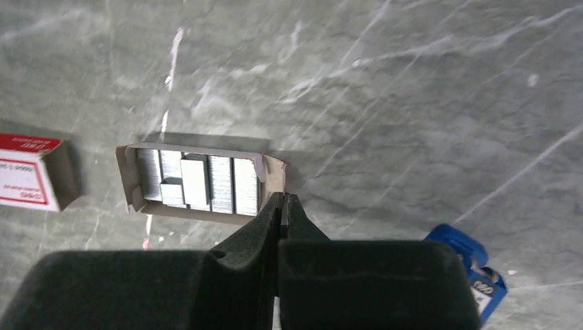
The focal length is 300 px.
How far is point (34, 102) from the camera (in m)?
0.16
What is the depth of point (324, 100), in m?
0.15
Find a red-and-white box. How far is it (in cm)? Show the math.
Pixel: (37, 178)
Opposite edges: (34, 208), (41, 137)
Size in the image = √((41 - 34)² + (208 - 137)²) = 71 px
Actual size ≈ 4.1 cm
Depth = focal length × actual size / size in the image = 300 × 4.1 / 71 = 17.3 cm
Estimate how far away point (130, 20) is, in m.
0.14
